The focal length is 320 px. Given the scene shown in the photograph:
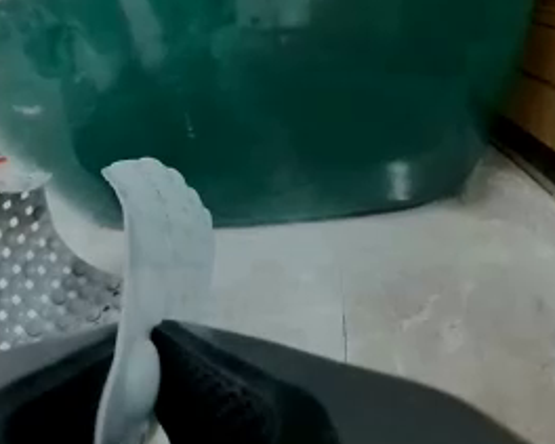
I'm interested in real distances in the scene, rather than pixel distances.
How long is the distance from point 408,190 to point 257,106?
0.901 feet

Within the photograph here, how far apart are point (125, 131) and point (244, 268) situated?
24.0 centimetres

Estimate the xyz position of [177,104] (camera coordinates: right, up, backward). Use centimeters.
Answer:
(-10.7, 13.2, -33.0)

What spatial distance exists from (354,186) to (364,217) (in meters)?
0.077

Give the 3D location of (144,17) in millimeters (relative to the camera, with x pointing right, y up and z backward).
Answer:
(-120, 204, -256)

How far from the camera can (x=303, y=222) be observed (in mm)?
515

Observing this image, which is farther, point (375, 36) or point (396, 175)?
point (396, 175)

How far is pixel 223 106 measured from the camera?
13.44 inches

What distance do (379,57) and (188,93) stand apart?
8.39 inches

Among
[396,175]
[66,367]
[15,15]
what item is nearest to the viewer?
[66,367]

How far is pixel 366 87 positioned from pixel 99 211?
42.3 centimetres

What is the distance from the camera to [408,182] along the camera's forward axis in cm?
48.2

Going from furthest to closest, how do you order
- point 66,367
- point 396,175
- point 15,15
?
point 396,175 > point 15,15 > point 66,367

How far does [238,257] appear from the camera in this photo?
454mm

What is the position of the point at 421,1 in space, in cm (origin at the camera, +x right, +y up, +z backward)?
(16.6, 21.4, -29.5)

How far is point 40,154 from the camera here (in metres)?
0.358

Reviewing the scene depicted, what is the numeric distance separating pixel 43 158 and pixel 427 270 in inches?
21.72

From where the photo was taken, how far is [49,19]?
0.232 metres

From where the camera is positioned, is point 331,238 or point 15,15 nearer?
point 15,15

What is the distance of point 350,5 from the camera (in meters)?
0.286

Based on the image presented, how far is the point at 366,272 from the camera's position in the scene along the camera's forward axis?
1.427ft

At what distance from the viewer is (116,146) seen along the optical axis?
1.184 ft

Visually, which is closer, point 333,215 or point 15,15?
point 15,15
